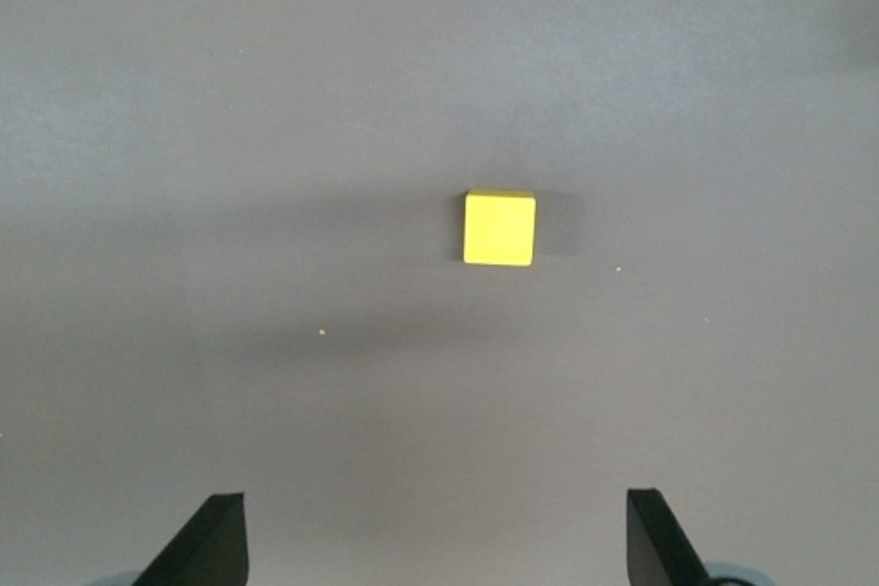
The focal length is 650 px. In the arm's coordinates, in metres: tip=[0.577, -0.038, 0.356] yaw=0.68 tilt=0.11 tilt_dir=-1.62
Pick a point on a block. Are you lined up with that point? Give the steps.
Block: pixel (499, 230)
Where the gripper would land: (492, 264)
Offset right in the picture ≈ 0.005 m
Offset up in the picture ≈ 0.025 m
Picture right, in the arm's axes = (cos(yaw), sin(yaw)) = (cos(0.68), sin(0.68)) = (0.778, 0.629)
Picture up, in the arm's axes = (-sin(yaw), cos(yaw)) = (-0.629, 0.778)
Move = offset right * picture right + offset up * picture up = 0.005 * (0.778, 0.629) + 0.025 * (-0.629, 0.778) = (-0.012, 0.023) m
Goal = tip + move = (0.577, -0.038) + (-0.012, 0.023) = (0.565, -0.015) m
Distance to move = sqrt((-0.012)^2 + 0.023^2) = 0.026 m
Lined up (within 0.02 m)? 0.026 >= 0.02, so no
